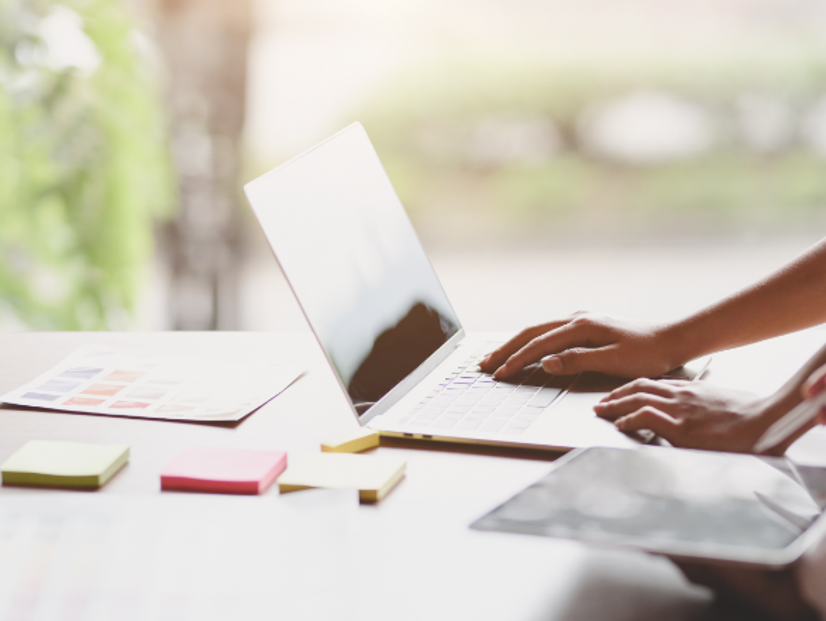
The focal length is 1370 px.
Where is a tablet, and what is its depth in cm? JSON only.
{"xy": [675, 504], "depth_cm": 83.3}
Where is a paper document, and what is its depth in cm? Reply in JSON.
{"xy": [152, 386], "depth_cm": 117.6}
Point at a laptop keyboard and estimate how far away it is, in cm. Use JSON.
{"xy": [485, 401], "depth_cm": 111.0}
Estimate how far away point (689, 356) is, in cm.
118.9
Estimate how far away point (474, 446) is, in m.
1.024
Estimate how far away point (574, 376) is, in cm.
118.1
